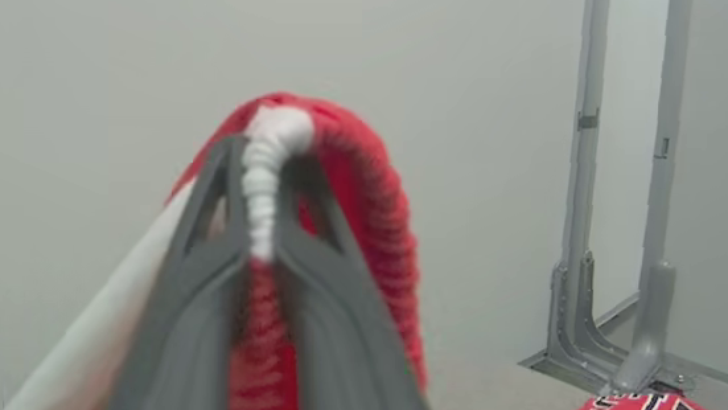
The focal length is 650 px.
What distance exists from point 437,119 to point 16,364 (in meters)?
0.616

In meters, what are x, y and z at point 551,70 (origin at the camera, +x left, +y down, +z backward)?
(-0.312, -0.227, -1.111)

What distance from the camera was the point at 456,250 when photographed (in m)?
1.030

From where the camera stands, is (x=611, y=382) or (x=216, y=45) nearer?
(x=216, y=45)

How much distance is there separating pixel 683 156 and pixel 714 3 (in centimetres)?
25.4

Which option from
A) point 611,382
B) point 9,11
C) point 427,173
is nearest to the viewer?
point 9,11

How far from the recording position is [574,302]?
49.80 inches

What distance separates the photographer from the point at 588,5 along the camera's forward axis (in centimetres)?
113.4

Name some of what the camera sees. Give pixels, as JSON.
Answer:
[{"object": "elastic band", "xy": [260, 184]}]

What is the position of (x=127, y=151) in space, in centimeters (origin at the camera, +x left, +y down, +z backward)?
(23.4, -5.1, -61.6)

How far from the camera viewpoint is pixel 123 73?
0.591 m

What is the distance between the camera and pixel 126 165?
24.33 inches

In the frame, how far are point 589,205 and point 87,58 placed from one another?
0.954 meters

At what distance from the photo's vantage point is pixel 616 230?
4.303 feet

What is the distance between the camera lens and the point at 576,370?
1252 millimetres

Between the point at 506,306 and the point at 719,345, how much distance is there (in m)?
0.351

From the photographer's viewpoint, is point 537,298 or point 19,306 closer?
point 19,306

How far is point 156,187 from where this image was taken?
2.122 feet
